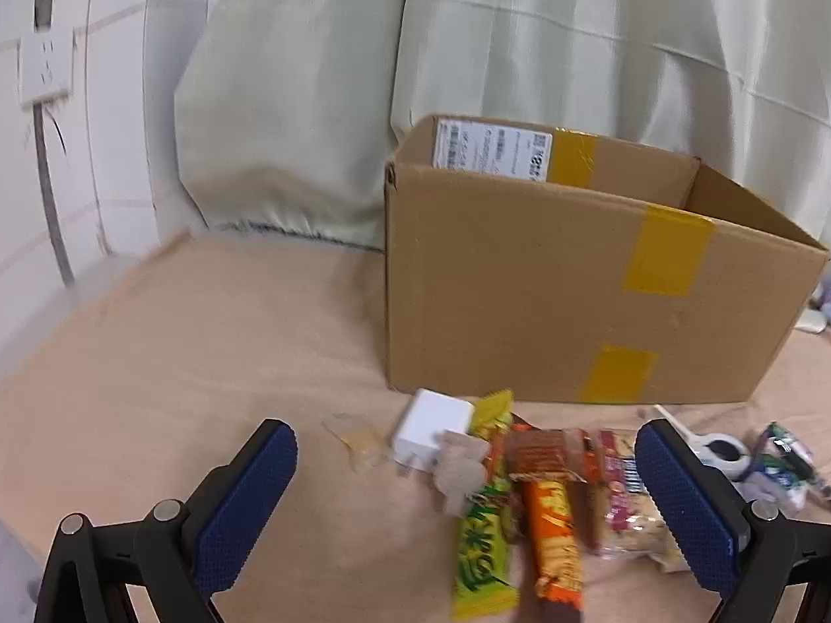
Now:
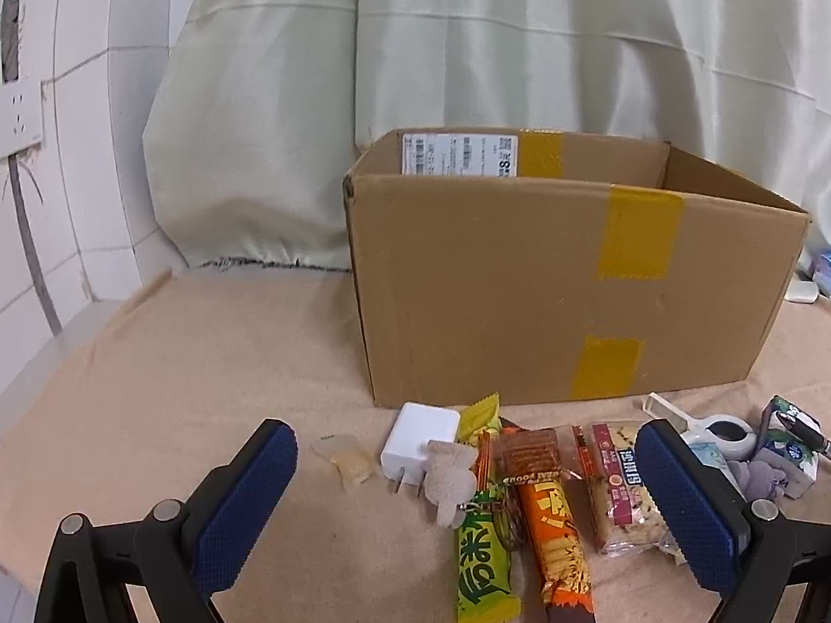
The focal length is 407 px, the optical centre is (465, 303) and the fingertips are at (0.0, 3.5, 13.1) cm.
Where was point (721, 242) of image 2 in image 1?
[742, 270]
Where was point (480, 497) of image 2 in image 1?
[487, 490]
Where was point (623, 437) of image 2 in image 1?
[627, 446]
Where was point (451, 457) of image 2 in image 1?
[464, 449]
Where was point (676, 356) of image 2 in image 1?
[684, 372]
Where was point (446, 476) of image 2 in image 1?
[457, 466]
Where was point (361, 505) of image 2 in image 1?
[369, 486]
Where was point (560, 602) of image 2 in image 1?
[553, 598]
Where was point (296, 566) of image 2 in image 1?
[301, 541]
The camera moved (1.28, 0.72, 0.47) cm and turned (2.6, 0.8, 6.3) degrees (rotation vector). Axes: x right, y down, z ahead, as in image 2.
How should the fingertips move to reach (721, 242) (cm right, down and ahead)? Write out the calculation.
Match in image 1: (742, 270)
Lens distortion: too large to triangulate
Depth: about 22.6 cm
Right of the camera: about 16.8 cm
Down from the camera: about -4.0 cm
Offset = (right, down, depth) - fingertips = (16.8, -4.0, 22.6) - (0.0, 3.5, 13.1) = (16.8, -7.5, 9.5) cm
Between the fingers? no
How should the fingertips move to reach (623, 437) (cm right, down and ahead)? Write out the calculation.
Match in image 1: (627, 446)
Lens distortion: too large to triangulate
Depth: about 21.5 cm
Right of the camera: about 9.2 cm
Down from the camera: about 7.8 cm
Offset = (right, down, depth) - fingertips = (9.2, 7.8, 21.5) - (0.0, 3.5, 13.1) = (9.2, 4.3, 8.4) cm
Between the fingers? no
